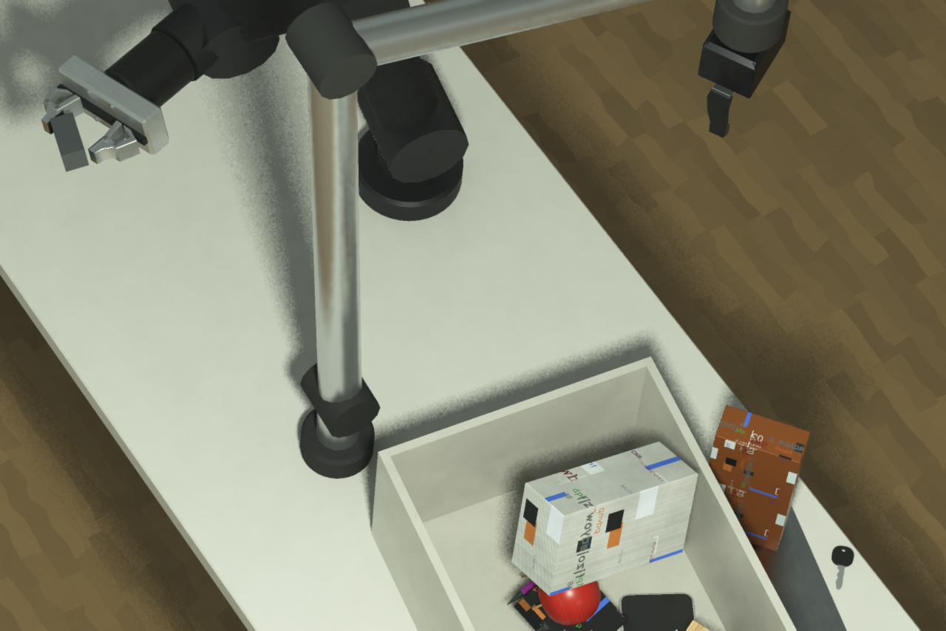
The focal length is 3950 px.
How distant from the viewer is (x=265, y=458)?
410.4 cm

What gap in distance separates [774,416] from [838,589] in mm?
950

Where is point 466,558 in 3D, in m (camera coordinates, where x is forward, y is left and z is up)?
(4.053, 0.006, -0.250)

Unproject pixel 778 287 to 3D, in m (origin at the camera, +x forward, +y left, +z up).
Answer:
(5.102, -0.394, 0.037)

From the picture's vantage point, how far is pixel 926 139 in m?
5.239

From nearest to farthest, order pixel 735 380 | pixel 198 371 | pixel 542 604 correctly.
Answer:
pixel 542 604 → pixel 198 371 → pixel 735 380

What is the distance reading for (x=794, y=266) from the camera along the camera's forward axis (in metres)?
5.121

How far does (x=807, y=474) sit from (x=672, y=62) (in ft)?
2.118

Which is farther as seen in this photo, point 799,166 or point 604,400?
point 799,166

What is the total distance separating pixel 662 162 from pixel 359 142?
98.7 centimetres

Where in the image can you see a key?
[842, 561]

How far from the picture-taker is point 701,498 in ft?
12.996

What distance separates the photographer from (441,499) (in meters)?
4.046

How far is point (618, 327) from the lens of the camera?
4.215 meters

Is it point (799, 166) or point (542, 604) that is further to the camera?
point (799, 166)

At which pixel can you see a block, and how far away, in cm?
(69, 142), 396.9 cm

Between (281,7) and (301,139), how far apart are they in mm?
367

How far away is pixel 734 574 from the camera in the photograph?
12.924 ft

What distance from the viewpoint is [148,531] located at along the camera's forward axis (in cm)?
485.8
